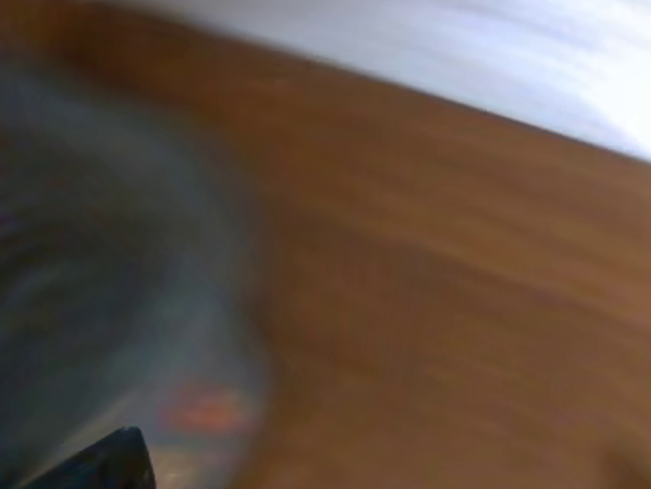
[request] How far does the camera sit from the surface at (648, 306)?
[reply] The depth is 46.6 centimeters.
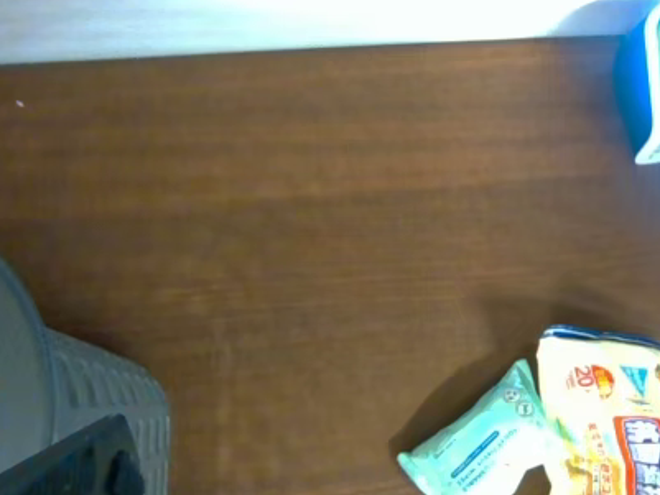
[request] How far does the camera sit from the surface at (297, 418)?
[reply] The depth is 44.8 centimeters.
